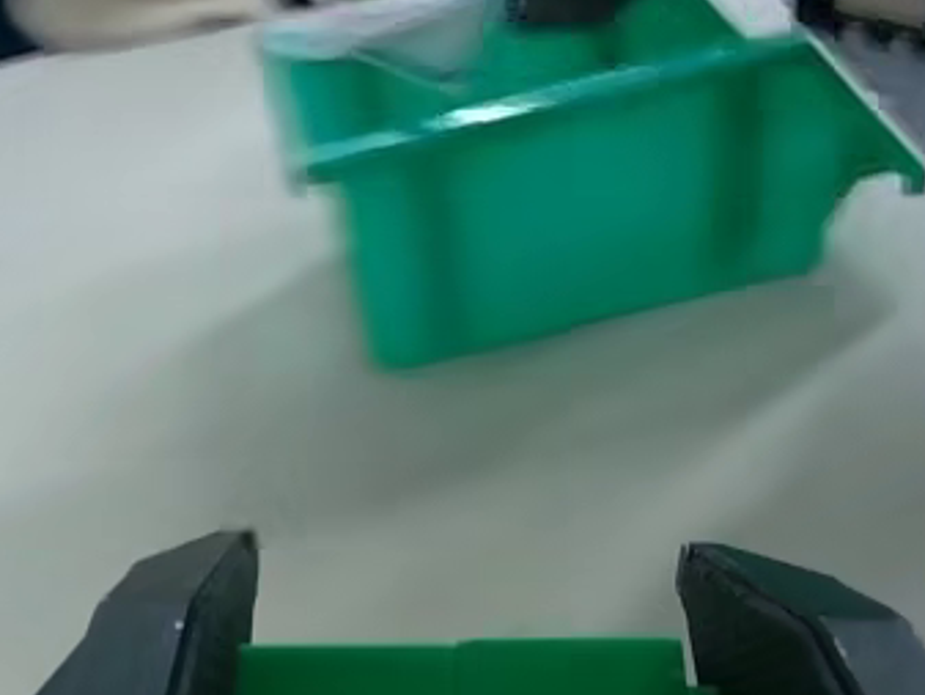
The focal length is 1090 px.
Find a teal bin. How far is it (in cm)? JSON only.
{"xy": [478, 237], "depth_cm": 29.5}
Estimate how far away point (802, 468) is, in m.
0.266
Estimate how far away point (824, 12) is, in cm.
24.4
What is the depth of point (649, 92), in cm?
26.8
